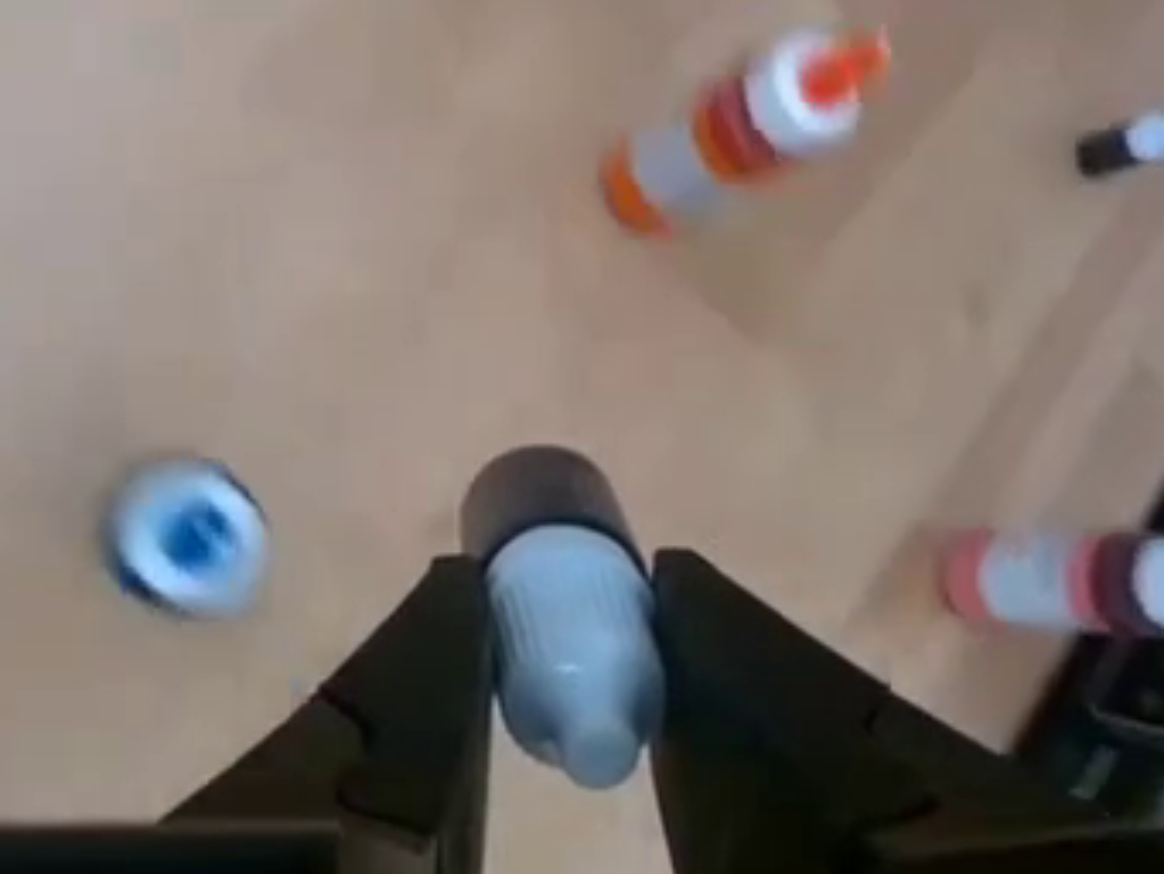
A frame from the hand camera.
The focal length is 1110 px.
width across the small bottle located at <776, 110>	30 millimetres
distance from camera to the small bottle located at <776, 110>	297 millimetres
